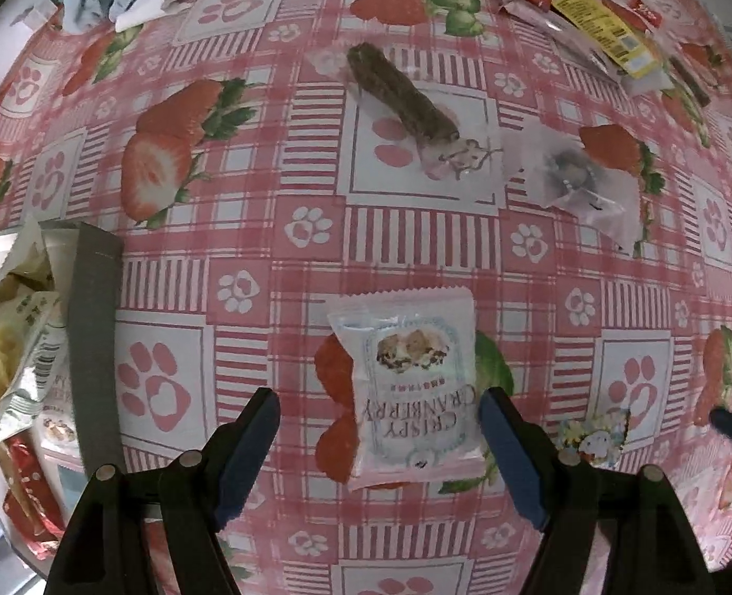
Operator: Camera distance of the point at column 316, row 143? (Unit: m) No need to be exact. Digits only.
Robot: 0.13
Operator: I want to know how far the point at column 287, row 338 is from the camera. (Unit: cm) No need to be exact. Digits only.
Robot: 13
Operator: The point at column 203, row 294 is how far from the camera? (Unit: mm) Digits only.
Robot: 128
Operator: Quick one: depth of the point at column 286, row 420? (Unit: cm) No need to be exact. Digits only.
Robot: 13
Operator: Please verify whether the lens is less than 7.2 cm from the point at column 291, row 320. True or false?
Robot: false
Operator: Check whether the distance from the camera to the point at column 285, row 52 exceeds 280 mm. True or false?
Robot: false
